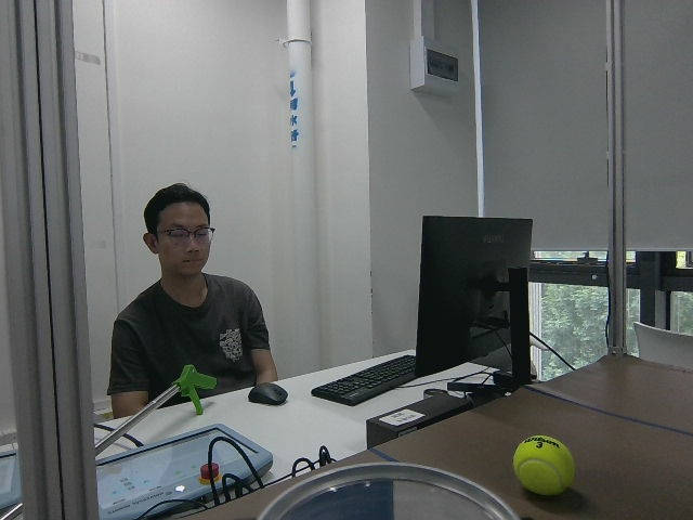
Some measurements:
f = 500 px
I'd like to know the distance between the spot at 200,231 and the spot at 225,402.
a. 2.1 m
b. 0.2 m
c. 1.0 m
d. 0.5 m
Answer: d
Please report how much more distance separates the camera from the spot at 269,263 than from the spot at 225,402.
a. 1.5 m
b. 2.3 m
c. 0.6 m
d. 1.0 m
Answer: a
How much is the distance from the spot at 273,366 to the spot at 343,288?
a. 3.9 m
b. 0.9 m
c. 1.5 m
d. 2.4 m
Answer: b
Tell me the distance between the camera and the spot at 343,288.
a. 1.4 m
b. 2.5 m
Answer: b
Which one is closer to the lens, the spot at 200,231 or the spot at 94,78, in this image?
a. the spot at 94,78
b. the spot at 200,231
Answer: b
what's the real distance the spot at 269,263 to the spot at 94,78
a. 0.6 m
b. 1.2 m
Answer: b
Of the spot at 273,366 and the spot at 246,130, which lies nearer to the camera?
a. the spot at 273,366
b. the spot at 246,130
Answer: a
